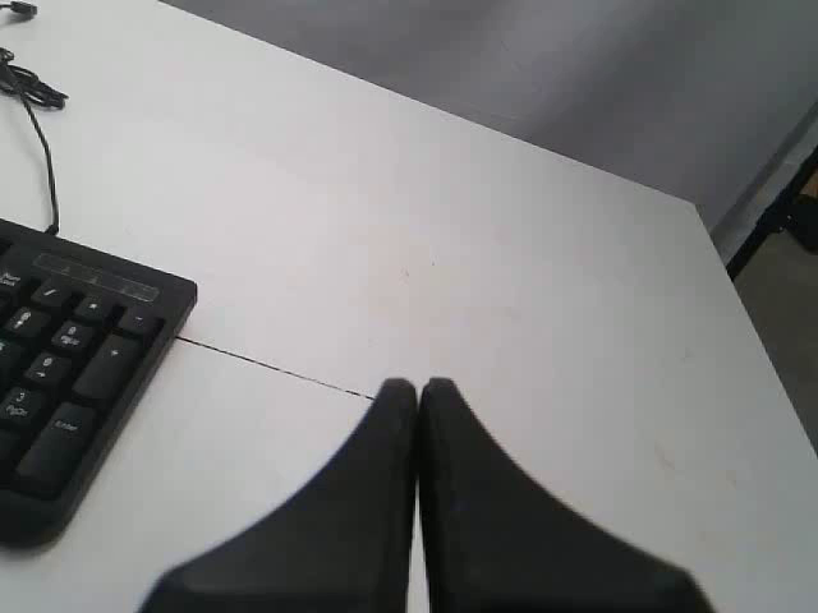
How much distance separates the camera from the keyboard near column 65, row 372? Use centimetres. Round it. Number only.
26

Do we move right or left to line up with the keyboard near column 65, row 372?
left

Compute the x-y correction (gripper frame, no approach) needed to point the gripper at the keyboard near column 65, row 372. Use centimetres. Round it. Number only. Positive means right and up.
[-14, -5]

